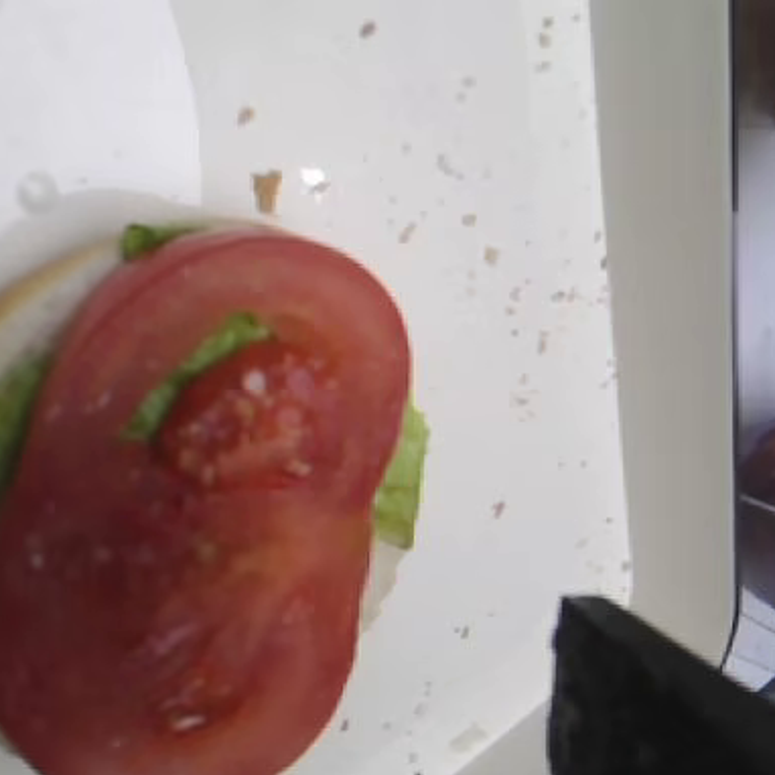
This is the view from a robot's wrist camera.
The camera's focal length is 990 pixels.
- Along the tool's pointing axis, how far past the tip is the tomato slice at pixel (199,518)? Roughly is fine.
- 3cm
